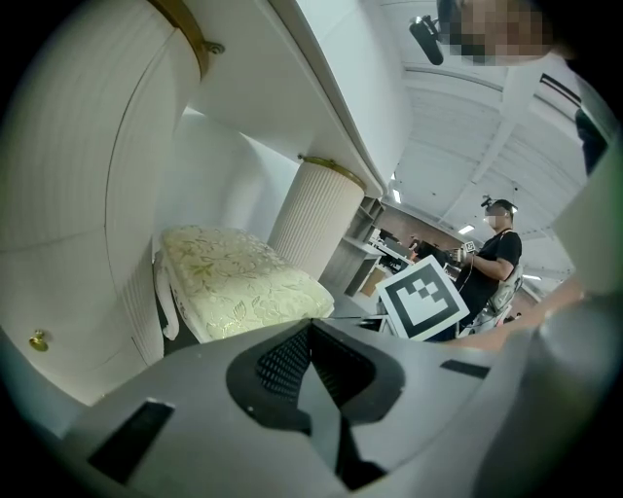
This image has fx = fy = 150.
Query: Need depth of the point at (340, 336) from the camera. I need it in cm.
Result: ~7.9 cm
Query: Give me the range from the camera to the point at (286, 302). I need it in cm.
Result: ~22.6 cm
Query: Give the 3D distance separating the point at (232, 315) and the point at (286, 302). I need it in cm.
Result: ~8.5 cm
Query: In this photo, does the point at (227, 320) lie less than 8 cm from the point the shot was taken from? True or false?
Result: false
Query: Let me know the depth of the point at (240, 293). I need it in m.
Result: ~0.199 m
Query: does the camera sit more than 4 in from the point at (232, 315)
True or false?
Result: true
